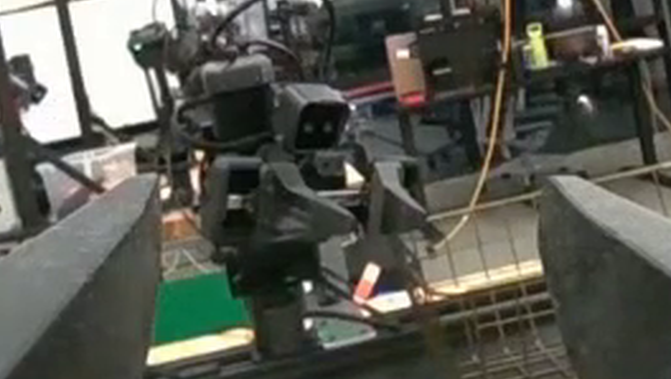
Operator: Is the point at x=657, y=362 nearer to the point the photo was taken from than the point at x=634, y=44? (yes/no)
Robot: Yes.
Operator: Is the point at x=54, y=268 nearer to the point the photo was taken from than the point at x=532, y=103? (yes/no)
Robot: Yes.
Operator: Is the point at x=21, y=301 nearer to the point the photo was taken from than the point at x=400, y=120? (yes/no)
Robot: Yes.
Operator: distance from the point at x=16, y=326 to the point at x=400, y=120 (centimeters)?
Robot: 409.9
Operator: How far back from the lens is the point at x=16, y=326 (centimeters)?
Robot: 6.8
